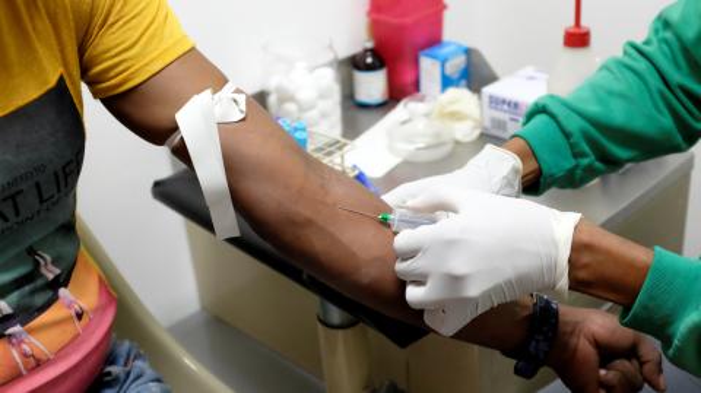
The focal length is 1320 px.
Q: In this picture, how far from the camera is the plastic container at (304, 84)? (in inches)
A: 66.1 inches
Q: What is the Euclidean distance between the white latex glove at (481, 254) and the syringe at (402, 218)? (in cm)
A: 10.7 centimetres
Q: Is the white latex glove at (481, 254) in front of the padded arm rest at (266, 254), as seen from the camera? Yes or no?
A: yes
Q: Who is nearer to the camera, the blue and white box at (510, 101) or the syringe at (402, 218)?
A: the syringe
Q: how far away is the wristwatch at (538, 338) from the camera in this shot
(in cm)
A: 130.7 centimetres
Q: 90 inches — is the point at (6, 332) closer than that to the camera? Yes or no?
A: yes
